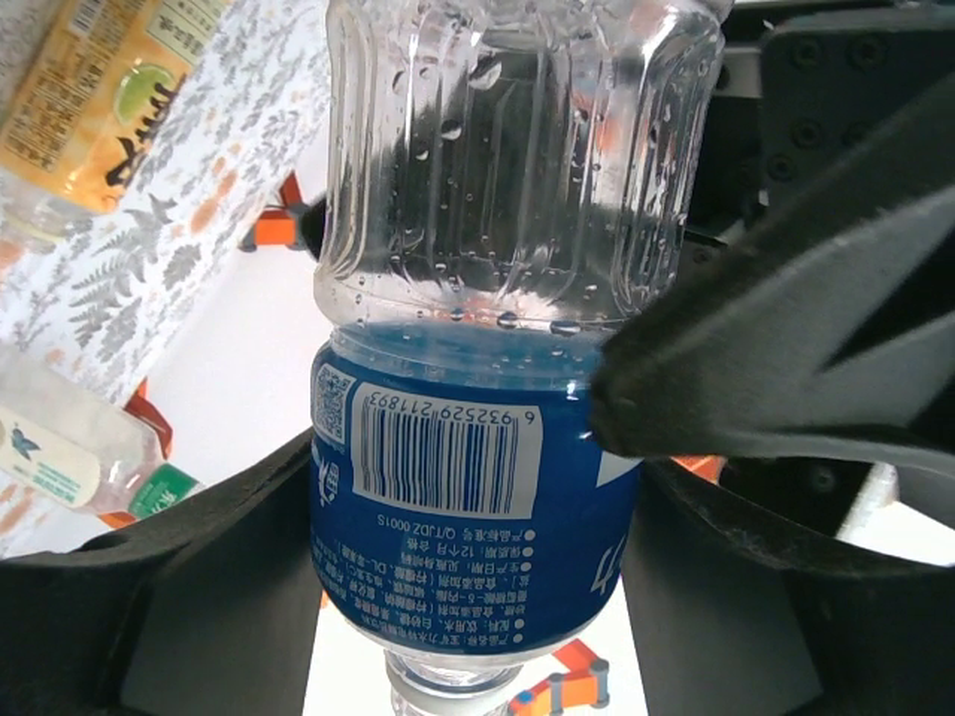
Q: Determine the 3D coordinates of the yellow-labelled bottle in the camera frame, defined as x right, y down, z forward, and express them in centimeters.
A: (-19.7, -13.9, 30.5)
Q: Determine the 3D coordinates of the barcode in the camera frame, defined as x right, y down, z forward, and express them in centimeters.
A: (-0.6, 1.3, 8.2)
